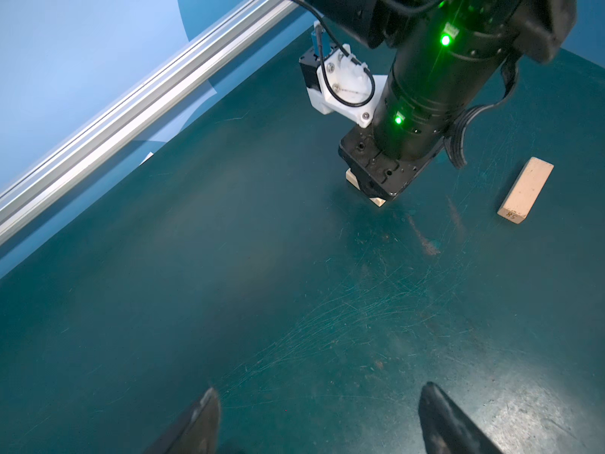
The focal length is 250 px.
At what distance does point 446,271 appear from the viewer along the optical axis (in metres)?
0.271

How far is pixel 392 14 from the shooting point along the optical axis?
0.140 m

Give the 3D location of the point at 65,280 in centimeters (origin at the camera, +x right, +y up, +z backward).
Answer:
(-33.1, -7.1, -37.0)

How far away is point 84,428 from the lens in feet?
0.940

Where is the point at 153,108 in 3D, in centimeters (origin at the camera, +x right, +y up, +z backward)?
(-19.3, 14.1, -35.8)

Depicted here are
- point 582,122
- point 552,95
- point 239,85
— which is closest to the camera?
point 582,122

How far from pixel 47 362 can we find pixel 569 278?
0.619 metres

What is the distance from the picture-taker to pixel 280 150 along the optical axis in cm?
38.1

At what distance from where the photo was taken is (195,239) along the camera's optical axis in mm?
352

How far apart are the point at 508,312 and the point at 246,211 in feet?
1.065

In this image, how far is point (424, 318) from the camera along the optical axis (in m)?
0.257

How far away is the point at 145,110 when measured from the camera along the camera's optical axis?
0.358m

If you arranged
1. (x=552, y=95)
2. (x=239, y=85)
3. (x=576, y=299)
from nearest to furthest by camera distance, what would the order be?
(x=576, y=299) < (x=552, y=95) < (x=239, y=85)

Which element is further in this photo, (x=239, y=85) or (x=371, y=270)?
(x=239, y=85)

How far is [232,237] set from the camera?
1.121ft

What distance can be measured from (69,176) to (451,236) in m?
0.472

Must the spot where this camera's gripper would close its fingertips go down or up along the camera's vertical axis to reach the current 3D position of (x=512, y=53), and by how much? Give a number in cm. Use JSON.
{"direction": "up", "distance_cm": 15.7}

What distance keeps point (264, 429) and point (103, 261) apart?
0.305 m

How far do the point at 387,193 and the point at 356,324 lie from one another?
0.448ft

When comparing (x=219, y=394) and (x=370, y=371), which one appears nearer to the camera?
(x=370, y=371)

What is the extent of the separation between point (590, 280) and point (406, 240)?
7.28 inches

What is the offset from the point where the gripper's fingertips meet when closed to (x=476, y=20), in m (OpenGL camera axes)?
(0.084, 0.156, -0.045)

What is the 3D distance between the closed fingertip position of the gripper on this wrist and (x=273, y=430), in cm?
21.0

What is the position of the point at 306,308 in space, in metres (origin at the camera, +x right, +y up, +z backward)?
(0.005, -0.089, -0.287)

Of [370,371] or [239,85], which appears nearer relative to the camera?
[370,371]

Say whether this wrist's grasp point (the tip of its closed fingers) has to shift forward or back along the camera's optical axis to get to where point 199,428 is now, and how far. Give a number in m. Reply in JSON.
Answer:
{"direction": "back", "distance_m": 0.017}

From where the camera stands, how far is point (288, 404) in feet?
0.828
